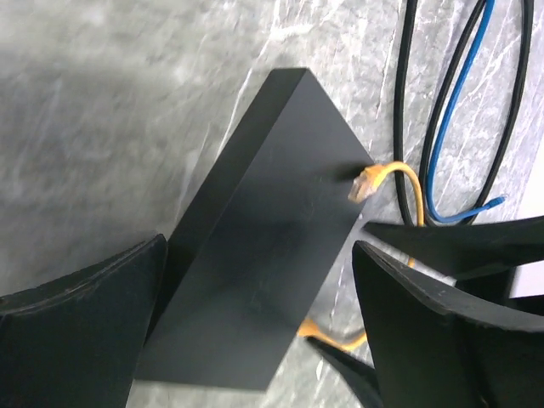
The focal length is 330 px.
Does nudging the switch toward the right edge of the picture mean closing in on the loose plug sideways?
yes

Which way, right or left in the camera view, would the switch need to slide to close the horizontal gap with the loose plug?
right

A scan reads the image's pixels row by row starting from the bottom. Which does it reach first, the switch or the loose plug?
the switch

